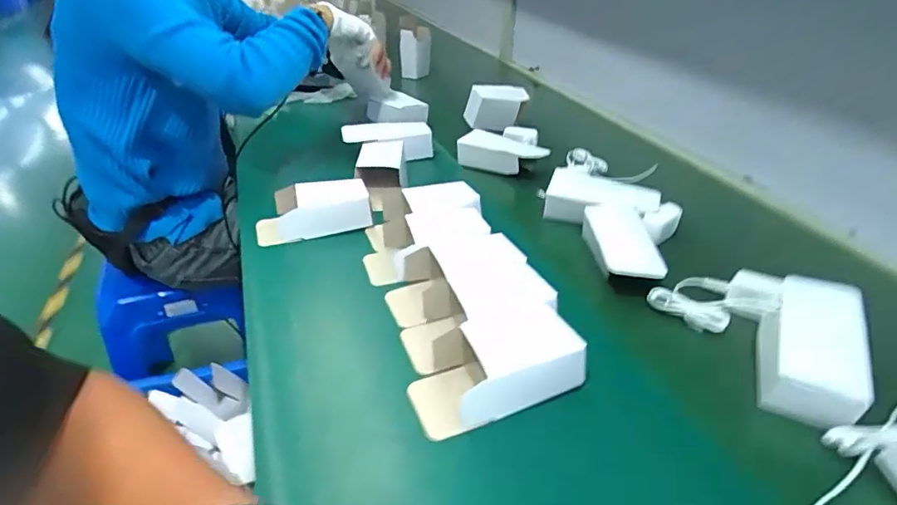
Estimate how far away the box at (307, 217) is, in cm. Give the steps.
Edges: (255, 225), (370, 204)
True span ≈ 15.1 cm
Apparent span = sqrt((370 - 255)^2 + (225 - 204)^2) = 117 px
Focal length ≈ 510 px
Depth = focal length * true span / apparent span = 510 * 15.1 / 117 = 65.8 cm
